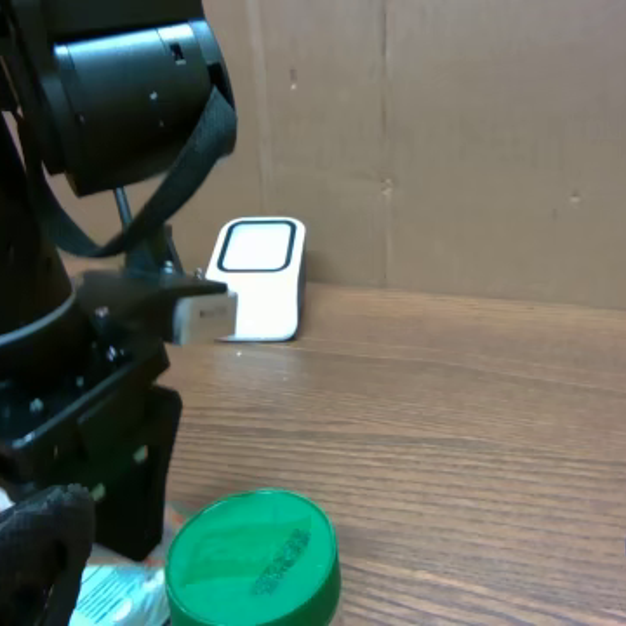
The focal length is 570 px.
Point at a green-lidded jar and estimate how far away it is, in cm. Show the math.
Position in the image: (253, 557)
Edges: (167, 558), (338, 558)
Apparent size = 338 − 167 = 171 px
Real size ≈ 6.5 cm
Distance from the camera = focal length × real size ÷ apparent size = 570 × 6.5 ÷ 171 = 21.7 cm
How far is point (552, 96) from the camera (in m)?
0.533
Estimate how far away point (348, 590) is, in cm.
29.4
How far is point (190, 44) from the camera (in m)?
0.181
